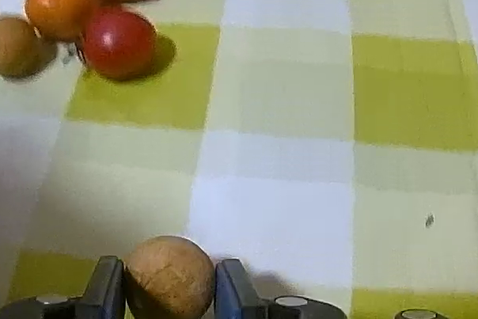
Identify the direction, left or right, in which the red tomato at pixel (119, 41) must move to be horizontally centred in the picture.
Answer:
Right
is the red tomato at pixel (119, 41) more than 6 cm across
Answer:
No
